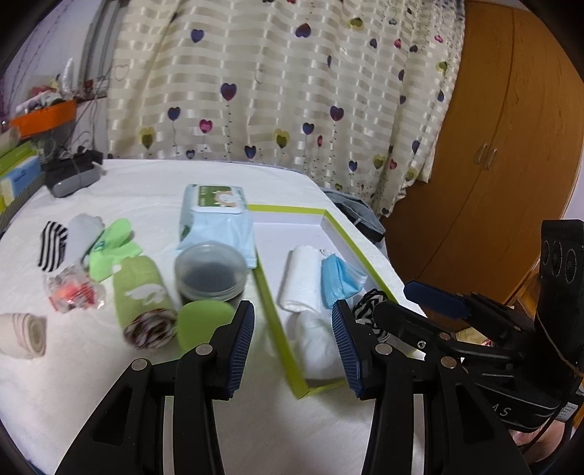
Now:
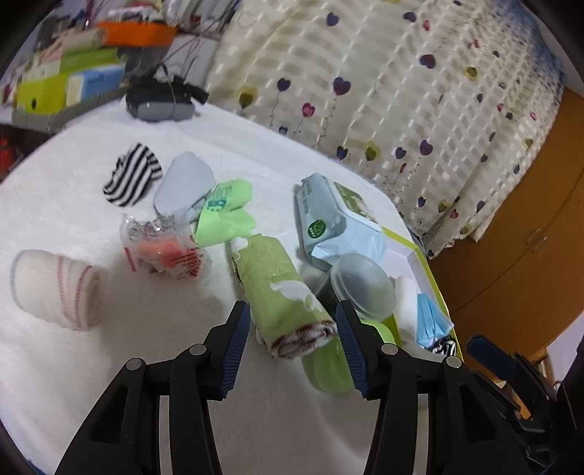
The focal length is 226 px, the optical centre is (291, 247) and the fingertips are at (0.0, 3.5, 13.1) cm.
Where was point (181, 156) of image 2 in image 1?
[73, 219]
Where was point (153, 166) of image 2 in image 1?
[62, 234]
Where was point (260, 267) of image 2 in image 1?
[119, 282]
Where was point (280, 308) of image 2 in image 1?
[129, 309]
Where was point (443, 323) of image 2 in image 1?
[353, 280]
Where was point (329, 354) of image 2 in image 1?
[177, 338]
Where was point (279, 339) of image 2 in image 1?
[125, 334]
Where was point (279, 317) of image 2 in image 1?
[128, 316]
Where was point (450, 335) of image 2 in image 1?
[377, 289]
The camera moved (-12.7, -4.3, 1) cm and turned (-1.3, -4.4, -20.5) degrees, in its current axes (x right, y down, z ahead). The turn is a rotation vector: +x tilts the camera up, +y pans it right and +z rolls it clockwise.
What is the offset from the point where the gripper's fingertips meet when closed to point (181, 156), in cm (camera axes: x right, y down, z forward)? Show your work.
Same point in image 1: (73, 219)
Lens distortion: too large to triangulate
Depth ~ 19.2 cm
Right of the camera ~ -10.9 cm
Down from the camera ~ -9.1 cm
From the fingertips = (right, down, depth) - fingertips = (-10.9, -9.1, 19.2) - (0.0, 3.5, 13.1) = (-10.9, -12.6, 6.1) cm
Between the fingers? no
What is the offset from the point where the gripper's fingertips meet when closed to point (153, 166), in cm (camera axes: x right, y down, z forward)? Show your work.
Same point in image 1: (62, 234)
Lens distortion: too large to triangulate
Depth ~ 19.3 cm
Right of the camera ~ -14.5 cm
Down from the camera ~ -8.5 cm
From the fingertips = (right, down, depth) - fingertips = (-14.5, -8.5, 19.3) - (0.0, 3.5, 13.1) = (-14.5, -12.0, 6.2) cm
Between the fingers? no
